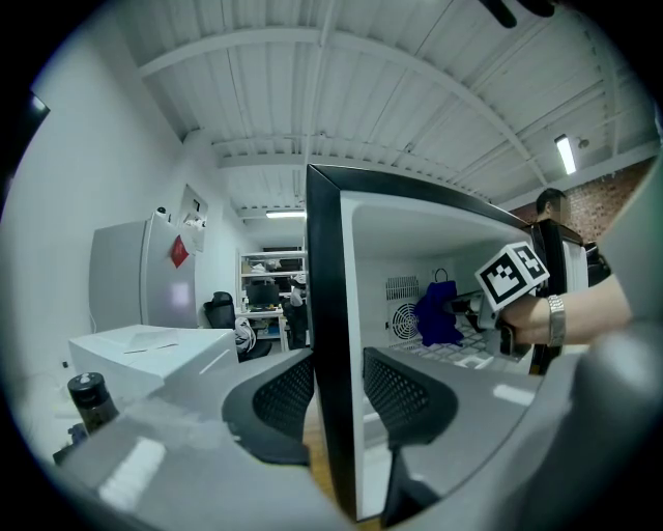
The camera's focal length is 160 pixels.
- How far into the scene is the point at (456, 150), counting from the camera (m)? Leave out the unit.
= 1.61
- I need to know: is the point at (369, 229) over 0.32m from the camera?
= No.
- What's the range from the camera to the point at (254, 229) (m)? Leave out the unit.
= 3.39
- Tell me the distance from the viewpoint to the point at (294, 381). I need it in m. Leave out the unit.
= 0.07
